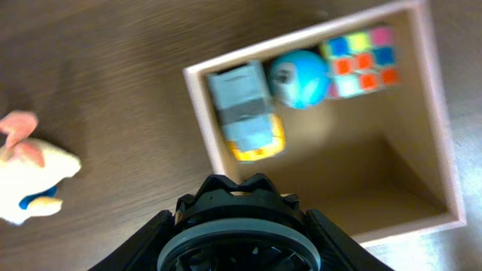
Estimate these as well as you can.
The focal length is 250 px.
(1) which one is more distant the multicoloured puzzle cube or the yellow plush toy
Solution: The yellow plush toy
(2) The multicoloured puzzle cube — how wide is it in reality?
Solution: Approximately 6.0 cm
